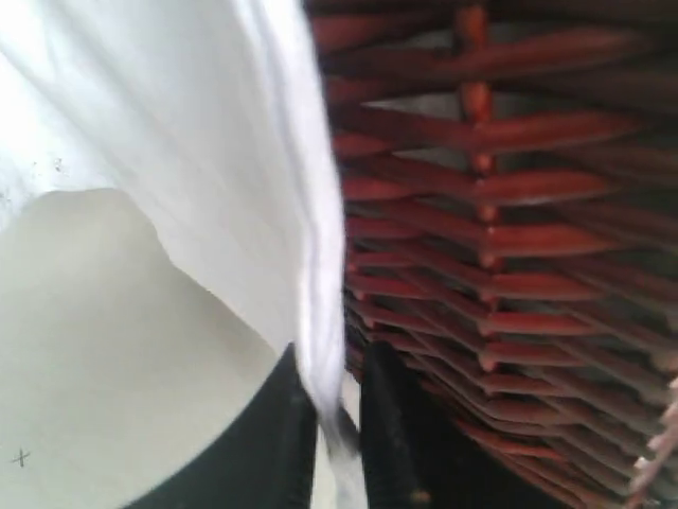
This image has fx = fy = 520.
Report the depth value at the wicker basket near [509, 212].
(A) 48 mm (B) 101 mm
(B) 101 mm
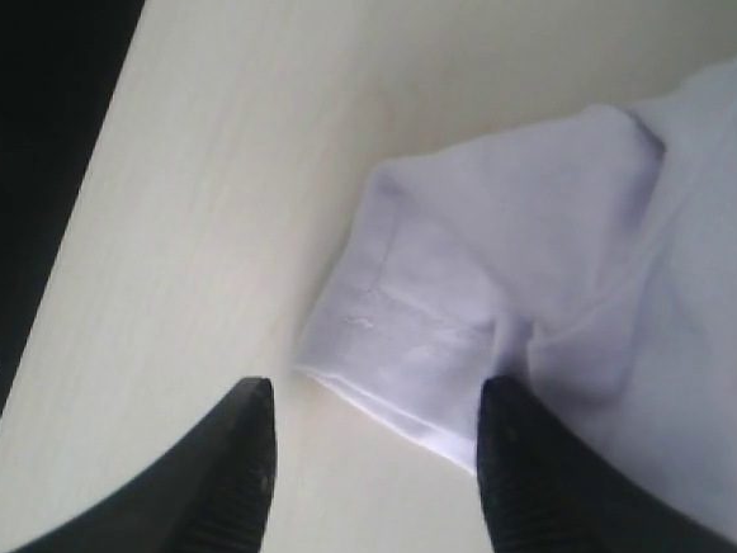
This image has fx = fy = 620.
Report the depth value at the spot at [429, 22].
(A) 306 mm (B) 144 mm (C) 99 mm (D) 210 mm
(B) 144 mm
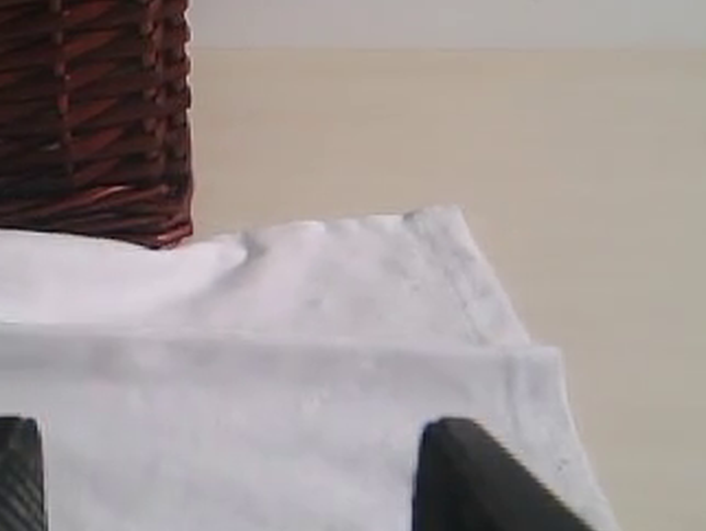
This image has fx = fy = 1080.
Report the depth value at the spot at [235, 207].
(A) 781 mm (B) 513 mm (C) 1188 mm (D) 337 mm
(B) 513 mm
